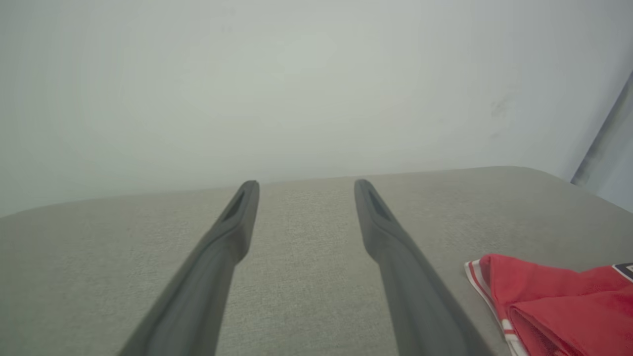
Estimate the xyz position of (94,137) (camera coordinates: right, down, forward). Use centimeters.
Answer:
(-45.6, -6.4, 48.4)

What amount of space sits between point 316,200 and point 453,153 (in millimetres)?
535

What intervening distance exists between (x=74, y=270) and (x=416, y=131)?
0.707 metres

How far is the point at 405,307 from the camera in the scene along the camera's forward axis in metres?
0.061

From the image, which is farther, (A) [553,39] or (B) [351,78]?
(A) [553,39]

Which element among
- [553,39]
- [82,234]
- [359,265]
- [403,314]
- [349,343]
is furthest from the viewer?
[553,39]

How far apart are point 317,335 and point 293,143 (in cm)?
43.9

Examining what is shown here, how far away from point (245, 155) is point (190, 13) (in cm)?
29.6

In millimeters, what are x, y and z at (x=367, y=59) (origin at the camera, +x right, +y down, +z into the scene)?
(117, -248, 546)

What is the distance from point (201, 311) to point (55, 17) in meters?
0.617

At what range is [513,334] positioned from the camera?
201 mm

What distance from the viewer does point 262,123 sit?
1.808 feet

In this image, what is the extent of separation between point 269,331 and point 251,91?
448 mm

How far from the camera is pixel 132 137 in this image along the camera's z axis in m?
0.501

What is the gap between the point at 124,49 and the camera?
1.428 feet

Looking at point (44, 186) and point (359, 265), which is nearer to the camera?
point (359, 265)

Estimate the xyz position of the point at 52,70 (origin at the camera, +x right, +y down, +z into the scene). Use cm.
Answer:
(-48.7, -18.0, 42.1)

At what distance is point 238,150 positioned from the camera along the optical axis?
0.564m

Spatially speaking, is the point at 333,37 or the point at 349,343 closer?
the point at 349,343

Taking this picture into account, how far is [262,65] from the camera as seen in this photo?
1.645 ft

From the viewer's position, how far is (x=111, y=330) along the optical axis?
0.649 ft

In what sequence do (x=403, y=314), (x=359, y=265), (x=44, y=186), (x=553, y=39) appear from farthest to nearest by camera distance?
(x=553, y=39) → (x=44, y=186) → (x=359, y=265) → (x=403, y=314)

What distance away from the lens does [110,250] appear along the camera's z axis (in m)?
0.280
